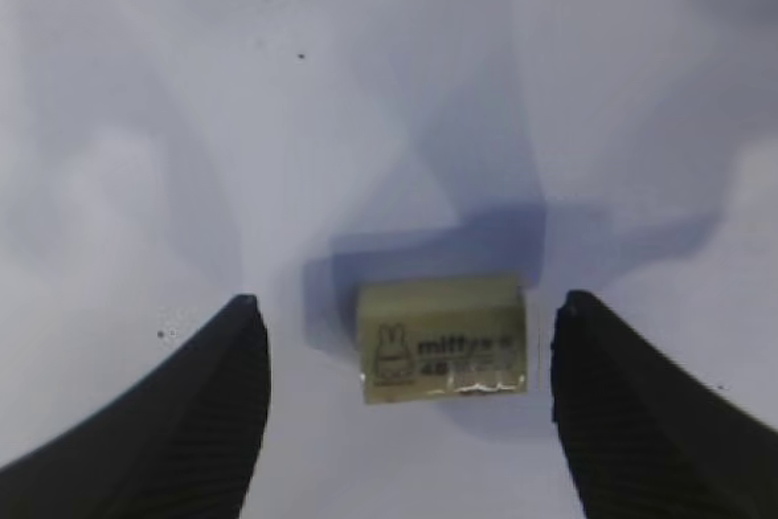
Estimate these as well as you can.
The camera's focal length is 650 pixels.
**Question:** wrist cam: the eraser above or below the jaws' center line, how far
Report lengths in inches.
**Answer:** down: 0.4 in

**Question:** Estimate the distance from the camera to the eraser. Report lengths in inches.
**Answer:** 4.9 in

